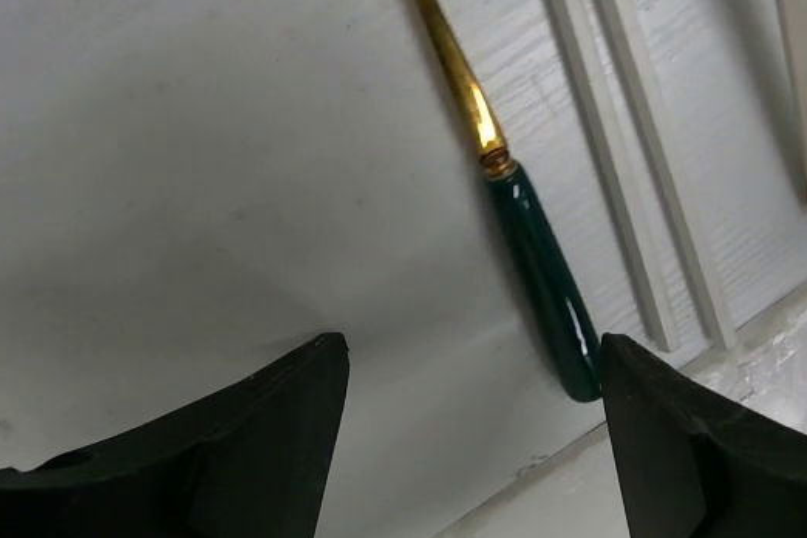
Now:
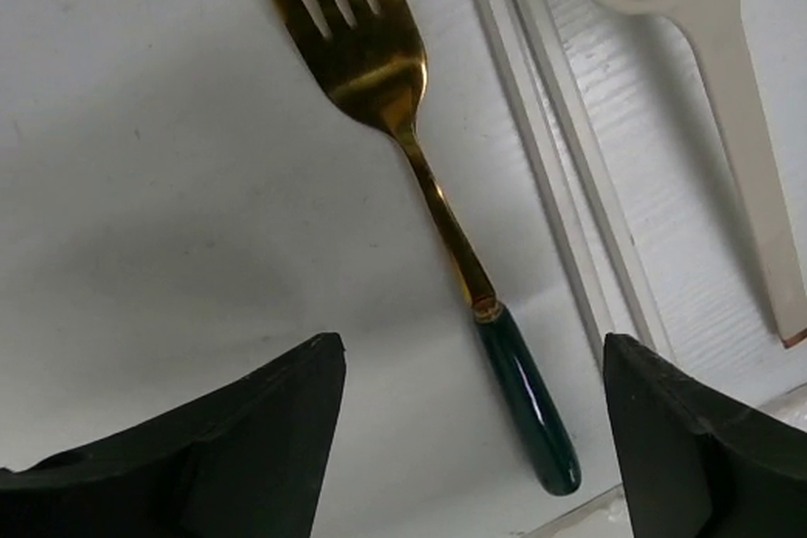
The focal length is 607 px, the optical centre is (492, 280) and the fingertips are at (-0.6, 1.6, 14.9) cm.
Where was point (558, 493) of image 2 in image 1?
[584, 400]
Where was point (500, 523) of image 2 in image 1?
[520, 447]
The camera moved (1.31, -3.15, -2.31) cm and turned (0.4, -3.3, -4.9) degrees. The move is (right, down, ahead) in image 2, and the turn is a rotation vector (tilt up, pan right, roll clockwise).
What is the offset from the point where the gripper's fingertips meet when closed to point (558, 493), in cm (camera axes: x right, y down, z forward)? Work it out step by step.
In image 1: (584, 400)
Lens distortion: small
Without the rotation = (584, 400) rotated by (-0.4, 3.3, 4.9) degrees = (609, 415)
Parallax in y = 415 − 493 = -78 px
Pixels from centre = 415 − 280 = 135 px
Depth = (focal length × move down − pixels from centre × move ahead) ÷ parallax = (607 × (-3.15) − 135 × (-2.31)) ÷ (-78) = (-1912.05 − (-311.85)) ÷ (-78) = -1600.2 ÷ (-78) = 20.5 cm
Right of the camera = (x − centre x) × depth ÷ focal length = (558 − 492) × 20.5 ÷ 607 = 2.2 cm
Down from the camera = (y − centre y) × depth ÷ focal length = (493 − 280) × 20.5 ÷ 607 = 7.2 cm
Offset = (right, down, depth) − fingertips = (2.2, 7.2, 20.5) − (-0.6, 1.6, 14.9) = (2.8, 5.6, 5.6) cm
Between the fingers? no
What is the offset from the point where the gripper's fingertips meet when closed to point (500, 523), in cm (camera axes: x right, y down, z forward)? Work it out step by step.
In image 1: (520, 447)
Lens distortion: small
Without the rotation = (520, 447) rotated by (-0.4, 3.3, 4.9) degrees = (541, 455)
Parallax in y = 455 − 523 = -68 px
Pixels from centre = 455 − 280 = 175 px
Depth = (focal length × move down − pixels from centre × move ahead) ÷ parallax = (607 × (-3.15) − 175 × (-2.31)) ÷ (-68) = (-1912.05 − (-404.25)) ÷ (-68) = -1507.8 ÷ (-68) = 22.2 cm
Right of the camera = (x − centre x) × depth ÷ focal length = (500 − 492) × 22.2 ÷ 607 = 0.3 cm
Down from the camera = (y − centre y) × depth ÷ focal length = (523 − 280) × 22.2 ÷ 607 = 8.9 cm
Offset = (right, down, depth) − fingertips = (0.3, 8.9, 22.2) − (-0.6, 1.6, 14.9) = (0.9, 7.3, 7.3) cm
Between the fingers? no
